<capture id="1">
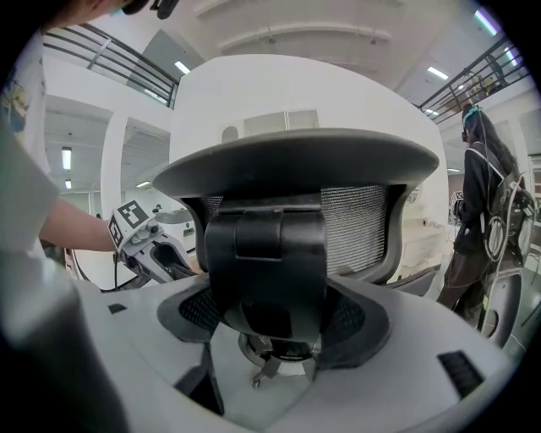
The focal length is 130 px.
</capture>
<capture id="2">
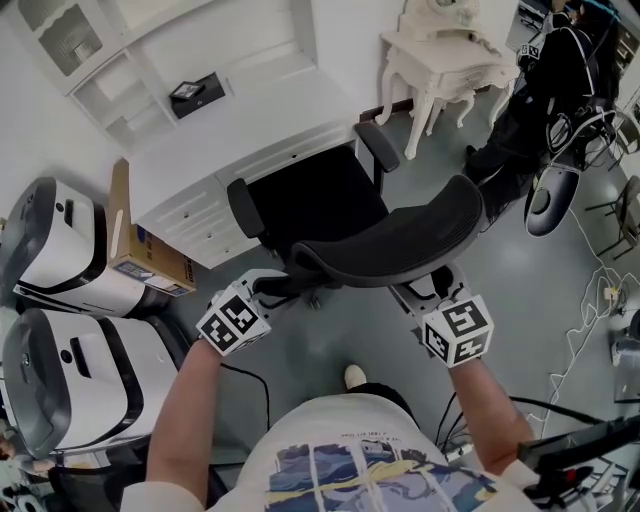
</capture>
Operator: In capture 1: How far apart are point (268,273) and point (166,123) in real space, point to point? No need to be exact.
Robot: Approx. 101 inches.
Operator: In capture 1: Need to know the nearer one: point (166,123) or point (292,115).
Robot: Point (292,115).
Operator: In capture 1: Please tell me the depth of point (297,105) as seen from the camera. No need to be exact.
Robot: Approx. 38 inches.
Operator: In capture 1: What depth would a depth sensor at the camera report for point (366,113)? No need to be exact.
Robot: Approx. 34 inches.
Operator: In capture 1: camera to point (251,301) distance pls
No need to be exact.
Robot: Approx. 3 inches.
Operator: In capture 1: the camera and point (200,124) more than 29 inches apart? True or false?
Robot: True.
